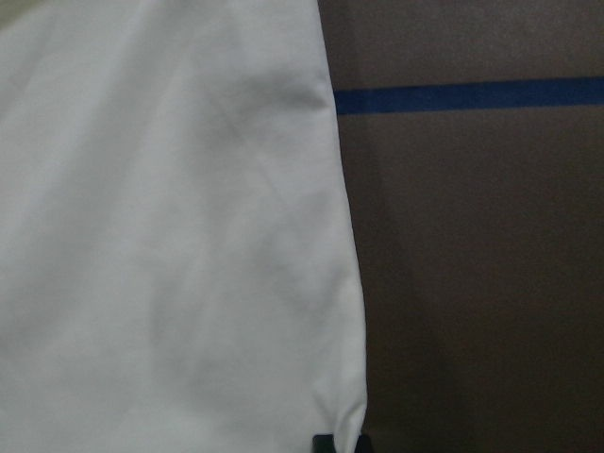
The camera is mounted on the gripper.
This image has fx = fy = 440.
Input: How far away does the spot at (255, 186) sit from the point where this was shot?
Output: Roughly 17.0 centimeters from the viewpoint.
Input: The spot at (535, 320) or the spot at (32, 319), which one's closer?
Output: The spot at (535, 320) is nearer the lens.
Input: For this image, determine the depth of the spot at (94, 335).
Output: About 17.9 centimeters.
Input: Tell me the distance from the camera to the spot at (435, 102).
Output: The depth is 16.6 centimeters.
Input: Please compute the straight-line distance between the spot at (373, 25) and the spot at (435, 102).
Output: I'd say 4.0 centimeters.
